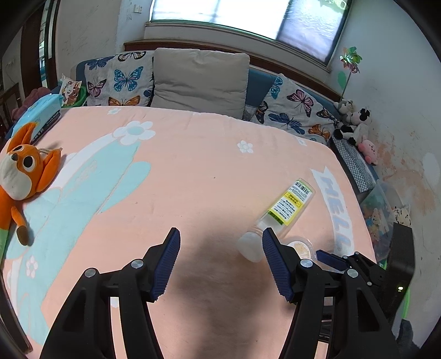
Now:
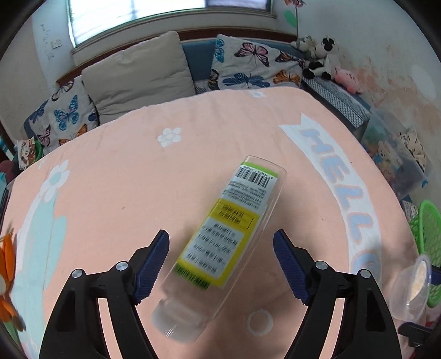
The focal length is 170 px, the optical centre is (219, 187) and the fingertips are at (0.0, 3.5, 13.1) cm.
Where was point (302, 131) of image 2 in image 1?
[322, 178]
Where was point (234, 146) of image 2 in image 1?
[282, 170]
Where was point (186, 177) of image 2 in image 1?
[255, 177]
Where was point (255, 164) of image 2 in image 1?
[303, 183]
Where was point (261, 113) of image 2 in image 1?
[302, 157]
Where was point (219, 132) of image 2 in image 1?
[274, 158]
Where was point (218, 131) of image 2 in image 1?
[274, 157]
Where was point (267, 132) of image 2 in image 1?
[302, 169]
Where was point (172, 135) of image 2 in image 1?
[247, 147]
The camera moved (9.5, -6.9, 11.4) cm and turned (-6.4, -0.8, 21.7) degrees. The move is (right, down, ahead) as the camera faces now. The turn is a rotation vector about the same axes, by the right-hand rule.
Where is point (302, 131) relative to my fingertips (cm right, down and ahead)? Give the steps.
Same point in image 1: (322, 178)
Lens distortion: too large to triangulate
Estimated depth ≈ 25.8 cm
Right of the camera ≈ 14.3 cm
Down from the camera ≈ -9.7 cm
From the fingertips = (right, down, depth) - fingertips = (14.3, -9.7, 25.8) - (0.0, 3.5, 13.1) = (14.3, -13.2, 12.7) cm
Between the fingers? no
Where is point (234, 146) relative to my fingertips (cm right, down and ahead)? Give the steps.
Same point in image 1: (282, 170)
Lens distortion: too large to triangulate
Estimated depth ≈ 23.3 cm
Right of the camera ≈ 2.1 cm
Down from the camera ≈ -5.8 cm
From the fingertips = (right, down, depth) - fingertips = (2.1, -5.8, 23.3) - (0.0, 3.5, 13.1) = (2.1, -9.3, 10.2) cm
Between the fingers? no
